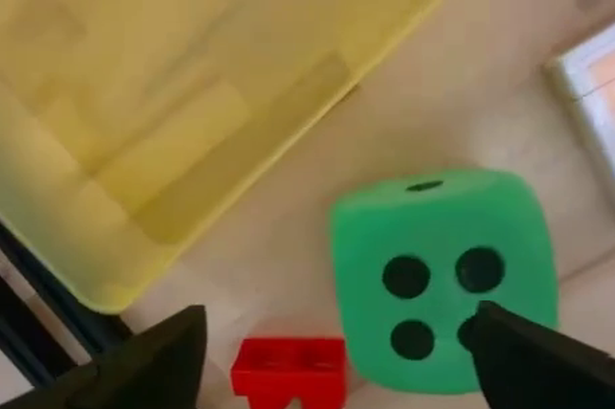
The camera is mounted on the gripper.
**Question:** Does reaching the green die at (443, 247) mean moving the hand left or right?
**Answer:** right

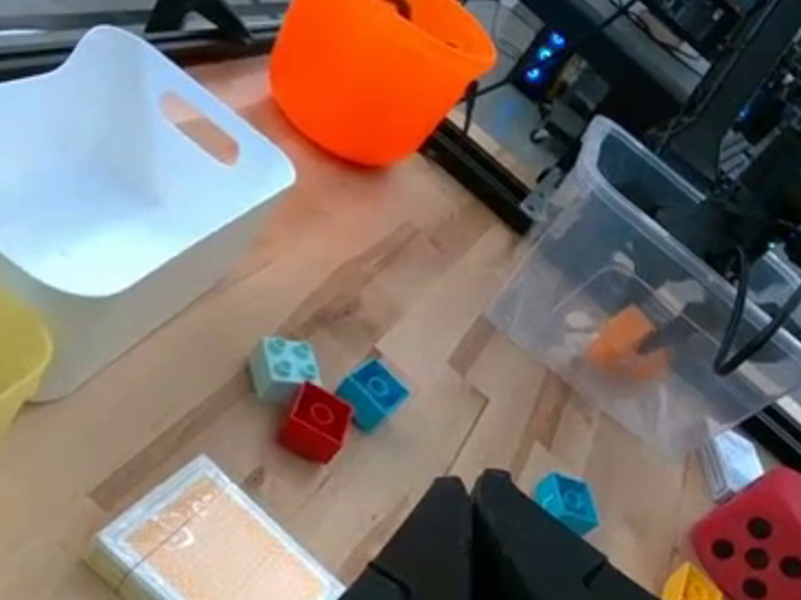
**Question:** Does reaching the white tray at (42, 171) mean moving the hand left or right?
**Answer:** left

